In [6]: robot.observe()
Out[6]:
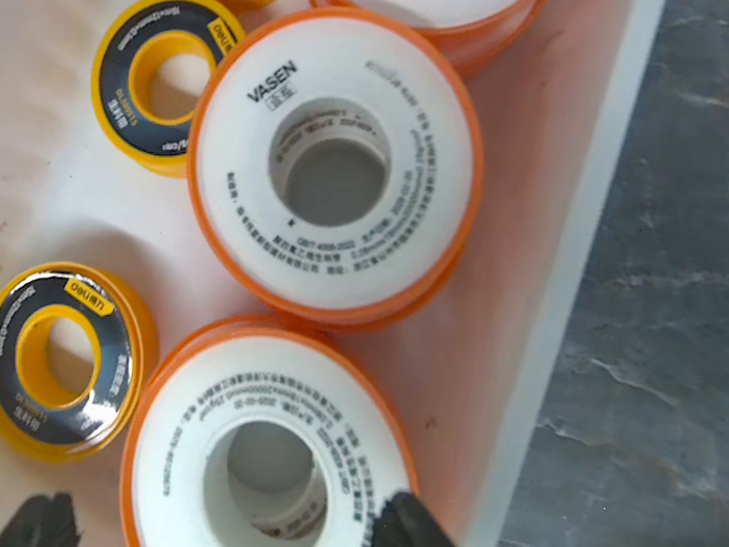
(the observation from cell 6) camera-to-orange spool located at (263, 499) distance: 17.6 cm.
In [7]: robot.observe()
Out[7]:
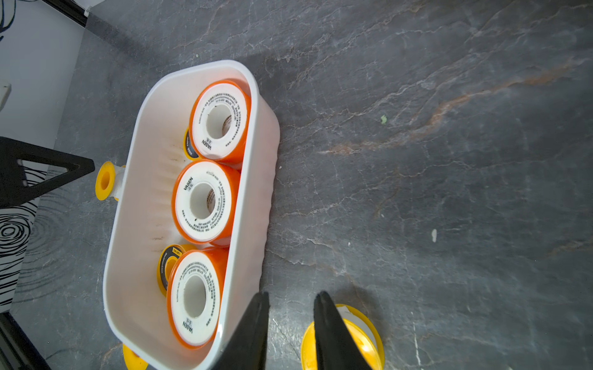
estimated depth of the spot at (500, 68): 15.2 cm.
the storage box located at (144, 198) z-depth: 24.2 cm.
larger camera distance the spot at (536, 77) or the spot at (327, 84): The spot at (327, 84).
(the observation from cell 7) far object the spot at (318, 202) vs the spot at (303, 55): The spot at (303, 55).
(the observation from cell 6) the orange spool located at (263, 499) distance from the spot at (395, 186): 8.2 cm.
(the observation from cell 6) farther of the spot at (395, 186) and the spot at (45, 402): The spot at (45, 402).
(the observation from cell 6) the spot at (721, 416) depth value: 21.8 cm.
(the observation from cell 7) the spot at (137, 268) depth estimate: 23.6 cm.
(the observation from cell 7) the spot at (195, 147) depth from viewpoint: 20.5 cm.
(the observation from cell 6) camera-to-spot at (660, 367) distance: 21.7 cm.
